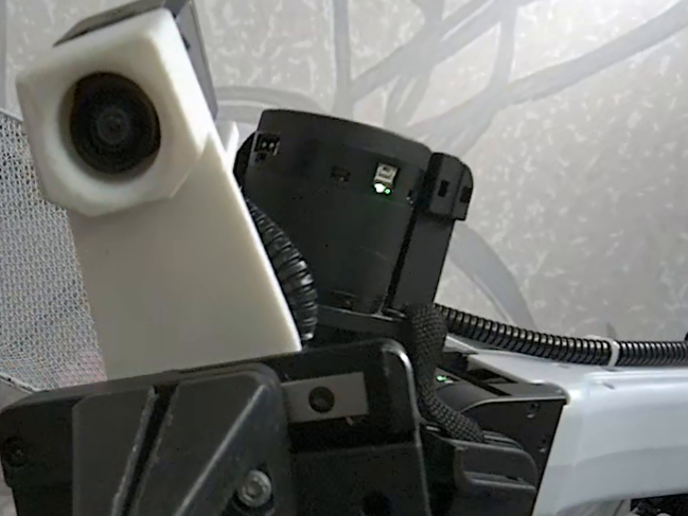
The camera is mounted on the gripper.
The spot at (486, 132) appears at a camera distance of seventy-one centimetres.
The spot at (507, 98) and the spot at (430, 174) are forty-eight centimetres apart.
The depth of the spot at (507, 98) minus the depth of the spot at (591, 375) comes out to thirty-five centimetres.
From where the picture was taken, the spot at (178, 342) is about eighteen centimetres away.
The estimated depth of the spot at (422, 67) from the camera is sixty-nine centimetres.
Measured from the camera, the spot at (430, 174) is twenty-five centimetres away.
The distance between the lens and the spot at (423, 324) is twenty-seven centimetres.
